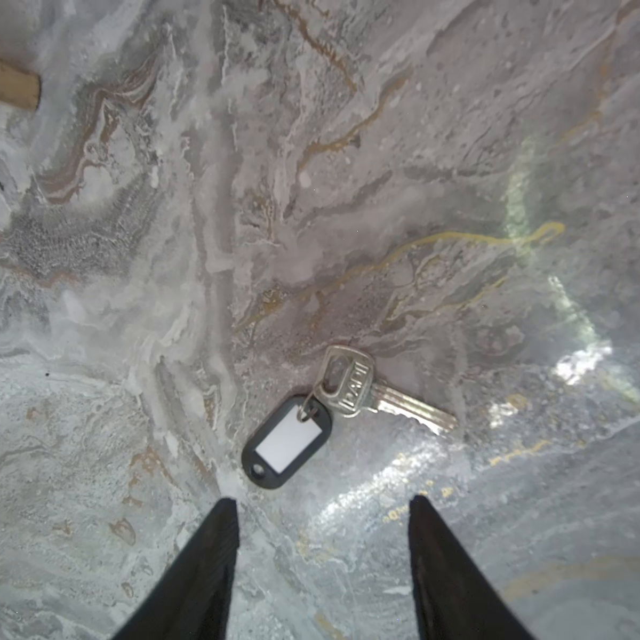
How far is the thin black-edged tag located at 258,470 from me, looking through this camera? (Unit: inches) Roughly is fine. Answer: 6
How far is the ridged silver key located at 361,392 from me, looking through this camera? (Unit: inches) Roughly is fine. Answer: 5
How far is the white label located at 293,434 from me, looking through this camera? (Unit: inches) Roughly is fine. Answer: 6
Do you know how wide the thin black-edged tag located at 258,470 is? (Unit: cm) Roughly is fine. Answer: 2
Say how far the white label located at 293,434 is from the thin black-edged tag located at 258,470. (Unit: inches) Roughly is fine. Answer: 1
